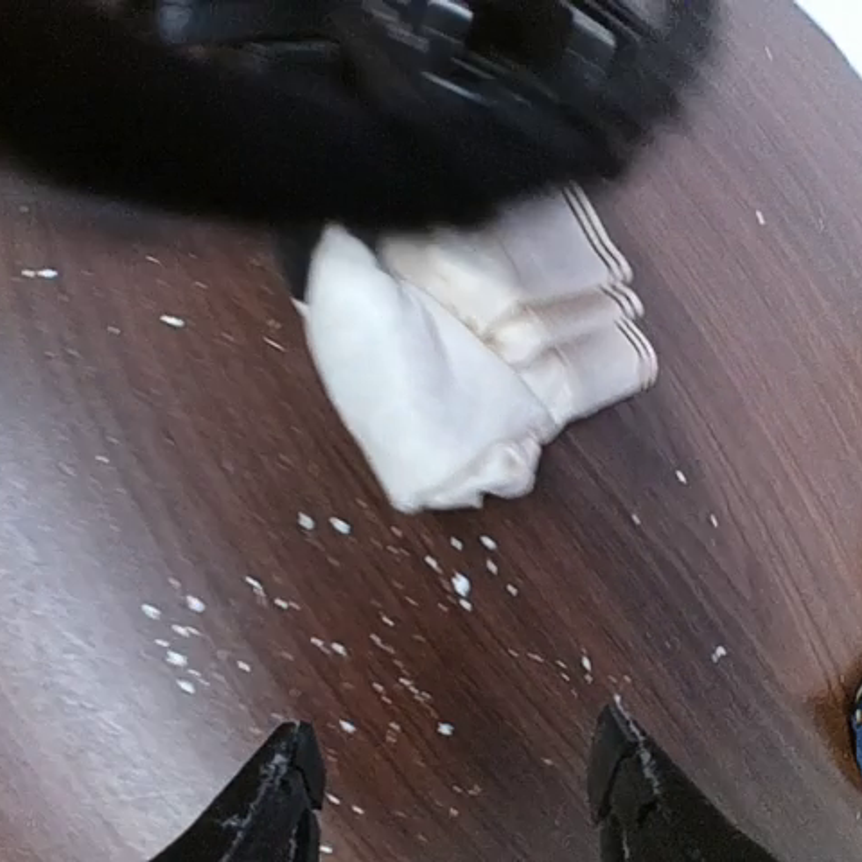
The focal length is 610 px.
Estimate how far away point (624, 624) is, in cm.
18.9
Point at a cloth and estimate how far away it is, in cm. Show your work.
Pixel: (462, 345)
Endpoints: (452, 233), (518, 496)
Apparent size = sqrt((518 - 452)^2 + (496 - 233)^2) = 271 px
Real size ≈ 8.0 cm
Depth = focal length * real size / apparent size = 610 * 8.0 / 271 = 18.0 cm
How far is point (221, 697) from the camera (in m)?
0.151
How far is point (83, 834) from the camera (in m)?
0.127
